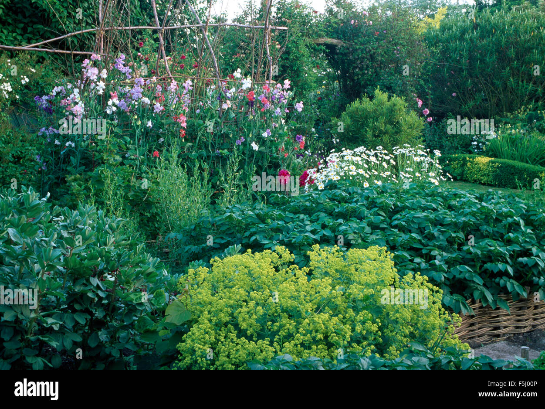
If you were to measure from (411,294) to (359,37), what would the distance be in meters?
12.4

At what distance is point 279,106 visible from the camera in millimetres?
6804

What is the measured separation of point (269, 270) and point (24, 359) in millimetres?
1239

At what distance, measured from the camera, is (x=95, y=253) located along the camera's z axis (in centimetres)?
230

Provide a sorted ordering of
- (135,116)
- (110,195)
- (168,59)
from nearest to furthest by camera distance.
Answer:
1. (110,195)
2. (135,116)
3. (168,59)

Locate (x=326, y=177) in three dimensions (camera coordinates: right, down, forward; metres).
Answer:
(0.76, -0.38, 6.62)

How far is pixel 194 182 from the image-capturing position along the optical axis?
552cm

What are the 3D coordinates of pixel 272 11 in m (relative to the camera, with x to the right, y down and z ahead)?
(-0.01, -4.87, 12.01)

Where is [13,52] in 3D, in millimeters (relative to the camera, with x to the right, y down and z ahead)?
(-5060, -2955, 9293)

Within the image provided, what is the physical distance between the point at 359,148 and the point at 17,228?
19.0 ft

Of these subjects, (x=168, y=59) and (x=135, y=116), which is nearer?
(x=135, y=116)

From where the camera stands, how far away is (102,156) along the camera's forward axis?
5306 mm

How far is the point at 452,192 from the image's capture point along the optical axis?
16.0ft

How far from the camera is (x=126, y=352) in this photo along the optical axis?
2.73 metres

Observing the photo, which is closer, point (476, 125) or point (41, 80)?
point (41, 80)

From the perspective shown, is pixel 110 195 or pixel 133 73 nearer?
pixel 110 195

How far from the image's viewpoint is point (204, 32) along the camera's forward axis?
6.52 m

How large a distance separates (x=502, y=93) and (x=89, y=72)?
11.8m

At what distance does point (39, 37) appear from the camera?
9548 millimetres

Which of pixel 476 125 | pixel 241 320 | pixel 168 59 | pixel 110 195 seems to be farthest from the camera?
pixel 476 125

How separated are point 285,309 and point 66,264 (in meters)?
1.06

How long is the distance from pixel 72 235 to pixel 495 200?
3.74 meters

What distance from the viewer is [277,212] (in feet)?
13.1
